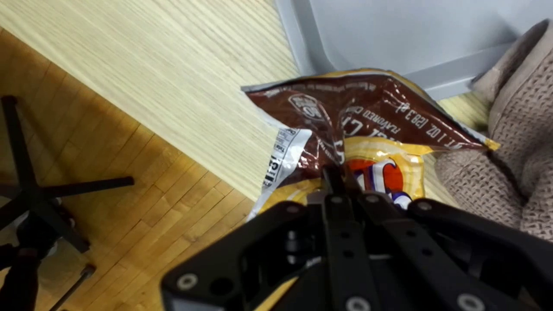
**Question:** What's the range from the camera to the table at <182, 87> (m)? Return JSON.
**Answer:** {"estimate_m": 0.258}

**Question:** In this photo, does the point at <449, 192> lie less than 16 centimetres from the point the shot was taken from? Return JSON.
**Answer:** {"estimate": false}

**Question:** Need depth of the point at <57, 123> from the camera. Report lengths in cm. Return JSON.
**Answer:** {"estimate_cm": 119.7}

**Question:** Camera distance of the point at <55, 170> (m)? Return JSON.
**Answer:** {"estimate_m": 1.310}

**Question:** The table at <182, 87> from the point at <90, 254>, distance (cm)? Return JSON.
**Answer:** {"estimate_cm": 162.3}

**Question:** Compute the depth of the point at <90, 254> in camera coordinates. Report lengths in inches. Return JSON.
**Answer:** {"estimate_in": 60.3}

